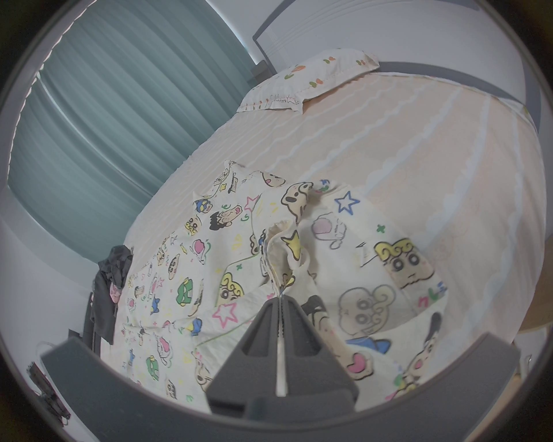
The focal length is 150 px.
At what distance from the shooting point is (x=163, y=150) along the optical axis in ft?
3.678

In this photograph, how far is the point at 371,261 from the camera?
10.3 cm

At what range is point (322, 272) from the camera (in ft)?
0.377

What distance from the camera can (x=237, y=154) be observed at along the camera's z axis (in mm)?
390

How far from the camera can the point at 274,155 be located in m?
0.276

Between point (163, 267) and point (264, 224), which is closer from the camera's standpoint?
point (264, 224)

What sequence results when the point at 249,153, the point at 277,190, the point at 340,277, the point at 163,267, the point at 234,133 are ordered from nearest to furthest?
the point at 340,277, the point at 277,190, the point at 163,267, the point at 249,153, the point at 234,133

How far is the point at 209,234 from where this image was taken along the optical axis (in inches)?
8.43

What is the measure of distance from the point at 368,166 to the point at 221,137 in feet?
2.579

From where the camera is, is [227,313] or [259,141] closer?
[227,313]

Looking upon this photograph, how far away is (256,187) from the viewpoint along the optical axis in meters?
0.198

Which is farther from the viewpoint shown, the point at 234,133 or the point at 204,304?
the point at 234,133

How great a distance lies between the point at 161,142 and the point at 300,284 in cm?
164.7

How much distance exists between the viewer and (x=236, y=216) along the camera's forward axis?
0.218 meters

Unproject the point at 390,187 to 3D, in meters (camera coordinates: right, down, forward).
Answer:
(0.117, -0.035, 0.127)

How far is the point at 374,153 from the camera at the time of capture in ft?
0.520

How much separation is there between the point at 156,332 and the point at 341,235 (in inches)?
11.80

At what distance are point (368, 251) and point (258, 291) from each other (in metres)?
0.098

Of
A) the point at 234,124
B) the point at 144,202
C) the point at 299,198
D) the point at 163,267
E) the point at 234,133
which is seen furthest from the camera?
the point at 144,202

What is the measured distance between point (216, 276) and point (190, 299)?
78mm

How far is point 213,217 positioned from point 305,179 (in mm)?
159

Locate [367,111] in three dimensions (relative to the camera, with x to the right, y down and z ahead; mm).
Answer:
(173, -209, 215)

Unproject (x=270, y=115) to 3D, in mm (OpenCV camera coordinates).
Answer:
(-21, -372, 456)
